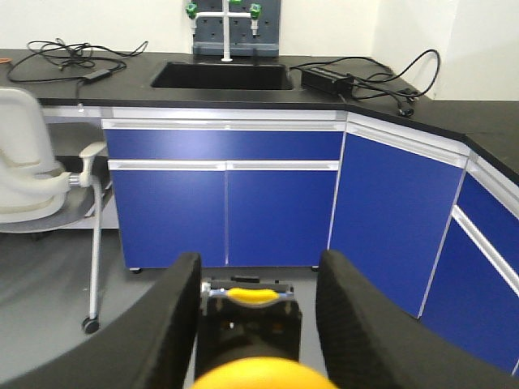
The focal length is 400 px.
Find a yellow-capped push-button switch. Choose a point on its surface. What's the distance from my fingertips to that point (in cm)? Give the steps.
Where the fingertips would meet: pixel (258, 281), depth: about 12.0 cm
Yellow-capped push-button switch: pixel (247, 296), depth: about 10.4 cm
Ahead = object depth - fingertip depth = 10.4 - 12.0 = -1.6 cm
Right of the fingertips: about -0.3 cm
Down from the fingertips: about 0.0 cm
Straight-line distance = sqrt(ahead^2 + right^2 + down^2) = sqrt((-1.6)^2 + (-0.3)^2 + 0.0^2) = 1.6 cm
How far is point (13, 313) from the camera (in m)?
1.490
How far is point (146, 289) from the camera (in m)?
1.598
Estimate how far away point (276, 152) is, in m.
1.386
